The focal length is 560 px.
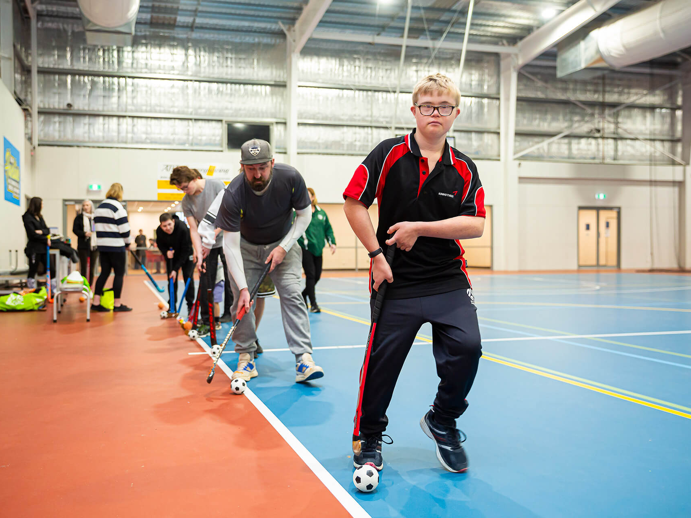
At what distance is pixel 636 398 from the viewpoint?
3.79 m

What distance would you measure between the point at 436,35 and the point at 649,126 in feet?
34.1

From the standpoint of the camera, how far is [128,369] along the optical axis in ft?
15.5

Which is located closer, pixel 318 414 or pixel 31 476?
pixel 31 476

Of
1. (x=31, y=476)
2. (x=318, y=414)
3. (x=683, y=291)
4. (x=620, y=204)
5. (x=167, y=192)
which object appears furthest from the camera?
(x=620, y=204)

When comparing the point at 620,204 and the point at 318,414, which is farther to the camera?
the point at 620,204

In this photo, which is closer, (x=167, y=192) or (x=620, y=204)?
(x=167, y=192)

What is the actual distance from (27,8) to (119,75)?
333cm

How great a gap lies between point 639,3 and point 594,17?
2.84m

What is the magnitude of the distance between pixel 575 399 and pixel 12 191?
565 inches

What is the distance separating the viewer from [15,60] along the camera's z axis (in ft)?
52.3

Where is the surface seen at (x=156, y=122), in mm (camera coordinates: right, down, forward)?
(-6843, -4969, 20225)

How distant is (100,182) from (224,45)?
6.83 metres

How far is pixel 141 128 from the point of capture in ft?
66.0

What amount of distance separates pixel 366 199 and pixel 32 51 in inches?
794

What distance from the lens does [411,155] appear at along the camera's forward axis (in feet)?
8.33

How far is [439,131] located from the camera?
8.12 ft

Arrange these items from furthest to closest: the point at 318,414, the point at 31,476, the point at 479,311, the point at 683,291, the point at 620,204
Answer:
the point at 620,204 → the point at 683,291 → the point at 479,311 → the point at 318,414 → the point at 31,476

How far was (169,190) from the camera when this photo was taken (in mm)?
19154

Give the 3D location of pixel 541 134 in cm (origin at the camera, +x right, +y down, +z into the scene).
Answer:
(815, -517, 2366)

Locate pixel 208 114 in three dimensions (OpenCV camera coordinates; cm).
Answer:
(-506, -535, 2068)

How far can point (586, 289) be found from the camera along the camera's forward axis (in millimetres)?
13047

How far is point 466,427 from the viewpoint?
10.5 ft
